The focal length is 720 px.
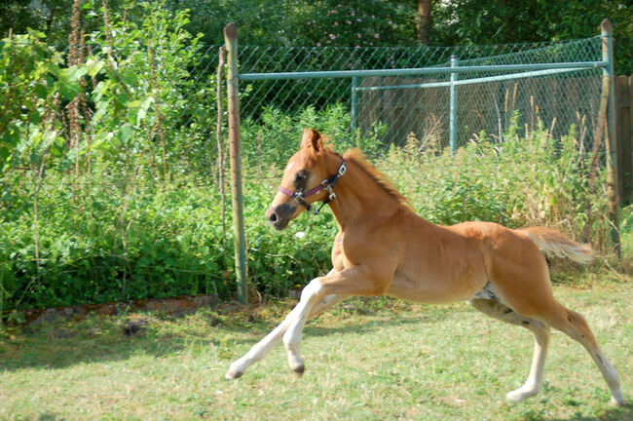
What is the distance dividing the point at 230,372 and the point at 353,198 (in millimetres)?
1409

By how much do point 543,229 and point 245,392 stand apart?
94.6 inches

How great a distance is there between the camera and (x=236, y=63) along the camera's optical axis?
6.85 m

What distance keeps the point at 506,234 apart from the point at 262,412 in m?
2.04

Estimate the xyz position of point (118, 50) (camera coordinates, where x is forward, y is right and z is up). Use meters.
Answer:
(8.88, -2.45, 1.98)

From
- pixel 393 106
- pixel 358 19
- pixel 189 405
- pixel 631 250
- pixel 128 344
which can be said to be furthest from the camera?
pixel 358 19

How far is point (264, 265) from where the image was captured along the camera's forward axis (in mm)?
7551

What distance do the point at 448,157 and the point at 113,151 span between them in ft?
12.9

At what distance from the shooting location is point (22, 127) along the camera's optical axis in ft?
22.1

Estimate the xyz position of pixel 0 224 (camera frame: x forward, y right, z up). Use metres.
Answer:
(6.57, -2.89, -0.13)

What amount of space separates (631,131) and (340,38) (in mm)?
7435

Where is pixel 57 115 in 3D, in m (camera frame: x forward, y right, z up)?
(7.33, -2.64, 0.97)

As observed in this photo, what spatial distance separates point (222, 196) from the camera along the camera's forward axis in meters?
7.28

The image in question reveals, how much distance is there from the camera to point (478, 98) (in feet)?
35.1

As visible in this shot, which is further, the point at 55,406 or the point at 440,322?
the point at 440,322

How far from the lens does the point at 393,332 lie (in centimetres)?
650

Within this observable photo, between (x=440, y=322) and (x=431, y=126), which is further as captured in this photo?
(x=431, y=126)

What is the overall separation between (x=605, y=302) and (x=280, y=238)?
3.45 metres

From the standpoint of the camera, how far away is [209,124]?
8812 mm

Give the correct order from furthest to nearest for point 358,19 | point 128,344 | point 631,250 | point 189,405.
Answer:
point 358,19, point 631,250, point 128,344, point 189,405

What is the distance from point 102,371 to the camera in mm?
5363

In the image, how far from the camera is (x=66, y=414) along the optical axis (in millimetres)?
4492

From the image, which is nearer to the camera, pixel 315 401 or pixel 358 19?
pixel 315 401
